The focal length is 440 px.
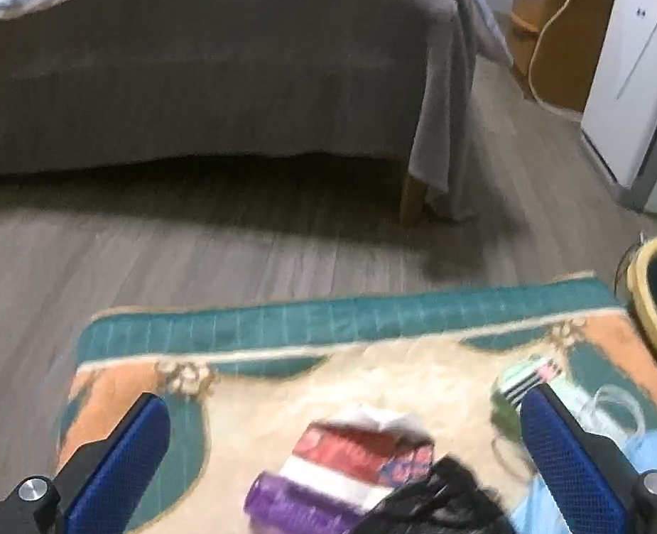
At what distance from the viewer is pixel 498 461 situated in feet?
0.907

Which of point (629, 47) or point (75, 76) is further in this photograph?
point (629, 47)

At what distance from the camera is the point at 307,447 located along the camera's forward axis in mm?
271

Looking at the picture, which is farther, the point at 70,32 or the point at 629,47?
the point at 629,47

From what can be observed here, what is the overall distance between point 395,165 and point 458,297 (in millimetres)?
681

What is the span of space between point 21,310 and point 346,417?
0.670 meters

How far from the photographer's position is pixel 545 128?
4.091ft

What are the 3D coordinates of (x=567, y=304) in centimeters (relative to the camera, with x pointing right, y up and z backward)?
(22.5, -3.5, -36.8)

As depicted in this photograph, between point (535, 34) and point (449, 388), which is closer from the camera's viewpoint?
point (449, 388)

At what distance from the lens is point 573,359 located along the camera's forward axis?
1.084 feet

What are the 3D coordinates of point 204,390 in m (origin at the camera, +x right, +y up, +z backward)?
(-0.094, -0.092, -0.310)

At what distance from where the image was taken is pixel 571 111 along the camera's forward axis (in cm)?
138.8

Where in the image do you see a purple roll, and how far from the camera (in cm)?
(297, 510), 22.8 cm

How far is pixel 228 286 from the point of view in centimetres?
70.4

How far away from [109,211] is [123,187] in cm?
8.6

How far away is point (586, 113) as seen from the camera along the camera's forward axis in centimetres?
112.4

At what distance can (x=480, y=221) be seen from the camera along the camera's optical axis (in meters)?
0.854

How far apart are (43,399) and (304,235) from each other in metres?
0.532
